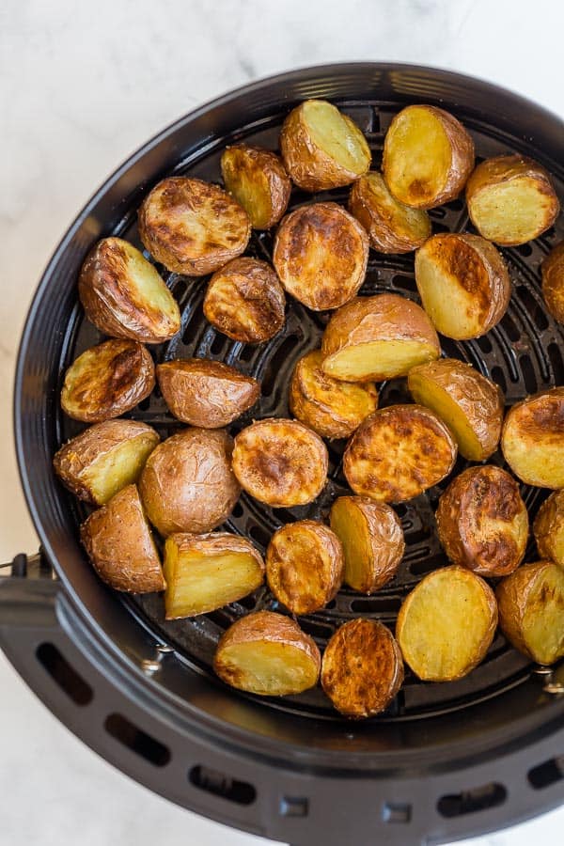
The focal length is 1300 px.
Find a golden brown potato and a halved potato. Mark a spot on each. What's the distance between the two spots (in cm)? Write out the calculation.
Golden brown potato: at (446, 624), depth ~ 49.6 cm
Halved potato: at (378, 339), depth ~ 49.3 cm
Offset across the image ~ 11.2 cm
Depth offset = 49.6 - 49.3 = 0.3 cm
Distance = sqrt(offset across the image**2 + depth offset**2) = sqrt(11.2**2 + 0.3**2) = 11.2 cm
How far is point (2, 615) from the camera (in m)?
0.444
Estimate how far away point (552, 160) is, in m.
0.501
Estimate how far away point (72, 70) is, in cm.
53.8
